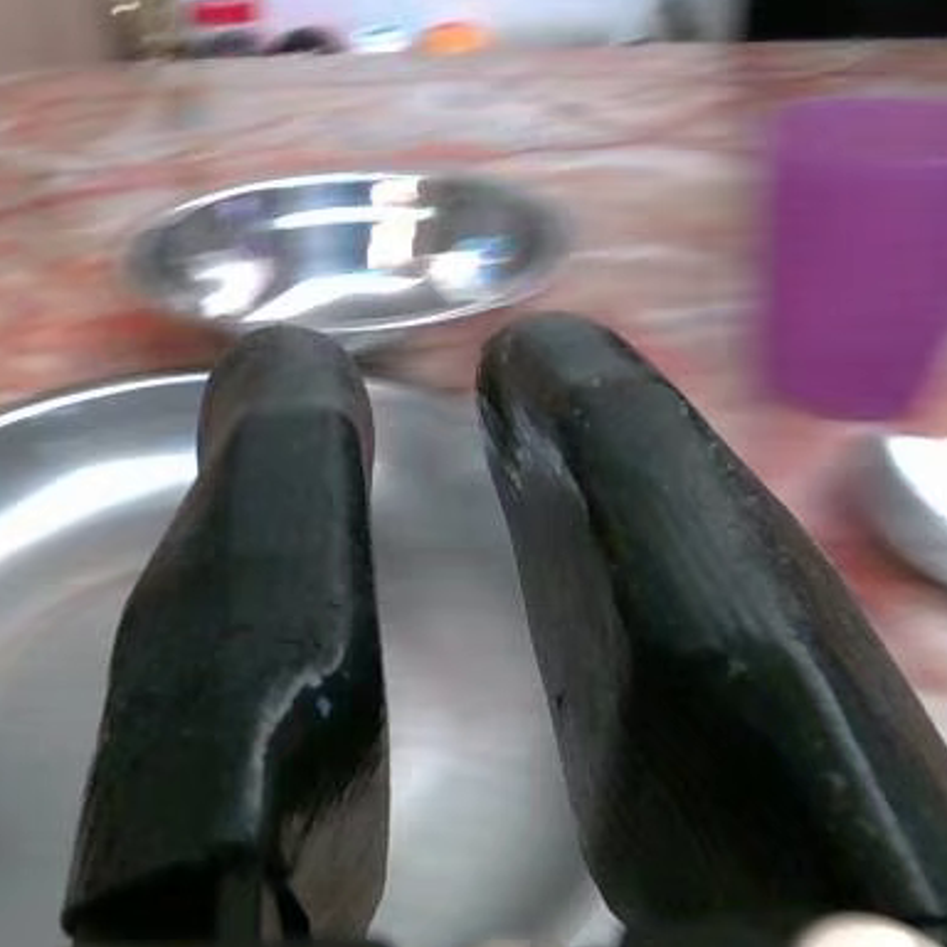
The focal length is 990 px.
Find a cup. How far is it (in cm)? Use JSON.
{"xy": [844, 321], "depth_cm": 27.1}
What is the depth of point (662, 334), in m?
0.357
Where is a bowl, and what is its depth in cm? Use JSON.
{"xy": [358, 255], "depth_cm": 35.8}
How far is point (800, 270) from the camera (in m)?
0.274
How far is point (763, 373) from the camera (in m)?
0.300
